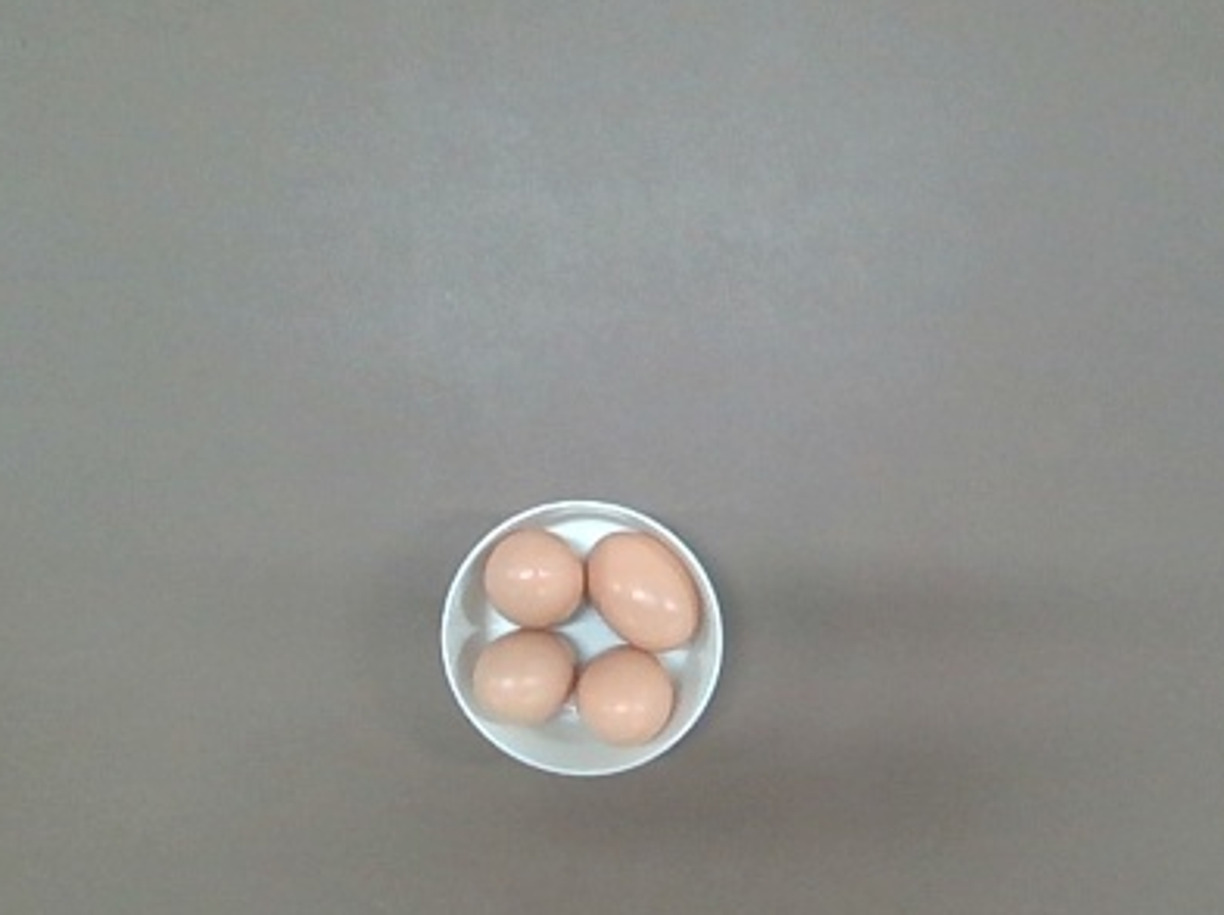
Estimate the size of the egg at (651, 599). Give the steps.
Physical span: about 5.6 cm
Opposite edges: (597, 545), (689, 637)
Apparent span = sqrt((689 - 597)^2 + (637 - 545)^2) = 130 px
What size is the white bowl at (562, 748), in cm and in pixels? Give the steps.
Physical span: about 11.9 cm
Opposite edges: (443, 639), (721, 639)
Apparent span = 721 - 443 = 278 px
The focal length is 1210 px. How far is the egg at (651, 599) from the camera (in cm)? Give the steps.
Distance = focal length * physical span / apparent span = 1210 * 5.6 / 130 = 52.1 cm
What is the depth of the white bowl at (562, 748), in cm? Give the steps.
Distance = focal length * physical span / apparent span = 1210 * 11.9 / 278 = 51.8 cm
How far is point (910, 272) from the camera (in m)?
0.531
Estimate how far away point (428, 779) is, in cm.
57.0
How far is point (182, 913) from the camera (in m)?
0.582
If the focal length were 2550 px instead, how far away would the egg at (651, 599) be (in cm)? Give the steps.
Distance = focal length * physical span / apparent span = 2550 * 5.6 / 130 = 109.8 cm
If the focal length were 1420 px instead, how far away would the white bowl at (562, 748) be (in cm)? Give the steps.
Distance = focal length * physical span / apparent span = 1420 * 11.9 / 278 = 60.8 cm
